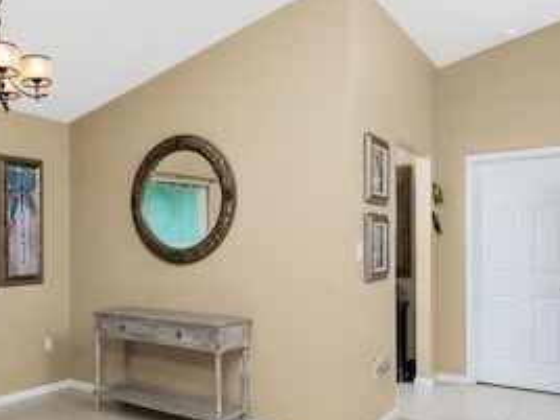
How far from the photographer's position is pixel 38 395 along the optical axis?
421 centimetres

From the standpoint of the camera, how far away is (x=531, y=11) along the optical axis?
479 cm

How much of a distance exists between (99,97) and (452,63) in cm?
312

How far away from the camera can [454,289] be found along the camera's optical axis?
5491 millimetres

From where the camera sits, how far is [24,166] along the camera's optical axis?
422 centimetres

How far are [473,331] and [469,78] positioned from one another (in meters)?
2.19

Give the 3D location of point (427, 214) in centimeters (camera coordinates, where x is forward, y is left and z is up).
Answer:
(542, -119, -5)

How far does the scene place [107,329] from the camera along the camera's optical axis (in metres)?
3.89

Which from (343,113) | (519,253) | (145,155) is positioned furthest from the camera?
(519,253)

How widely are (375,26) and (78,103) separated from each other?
2231mm

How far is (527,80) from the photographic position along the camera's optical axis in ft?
17.4

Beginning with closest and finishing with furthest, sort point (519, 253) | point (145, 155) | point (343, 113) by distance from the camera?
point (343, 113)
point (145, 155)
point (519, 253)

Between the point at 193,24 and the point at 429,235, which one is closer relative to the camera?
the point at 193,24

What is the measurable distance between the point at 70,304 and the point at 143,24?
246 centimetres

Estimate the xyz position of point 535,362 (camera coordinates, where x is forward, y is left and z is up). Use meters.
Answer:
(5.28, -2.00, -1.28)

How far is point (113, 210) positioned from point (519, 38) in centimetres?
360

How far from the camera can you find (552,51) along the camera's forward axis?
5.23 metres

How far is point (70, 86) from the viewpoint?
4.04 metres

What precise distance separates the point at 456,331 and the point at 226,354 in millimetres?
2460

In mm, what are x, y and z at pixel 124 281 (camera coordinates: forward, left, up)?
(4348, 1258, -569)

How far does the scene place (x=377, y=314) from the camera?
13.4 feet

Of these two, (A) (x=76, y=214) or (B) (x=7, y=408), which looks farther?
(A) (x=76, y=214)

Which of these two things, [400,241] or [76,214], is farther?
[400,241]
